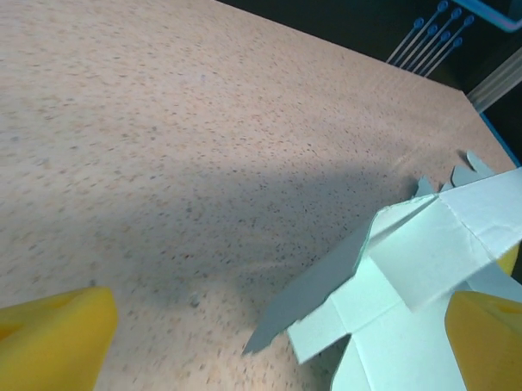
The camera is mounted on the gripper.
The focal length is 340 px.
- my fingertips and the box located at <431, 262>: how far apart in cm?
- 9.5 cm
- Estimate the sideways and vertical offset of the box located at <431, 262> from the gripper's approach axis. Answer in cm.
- 7.0 cm to the right, then 3.1 cm down
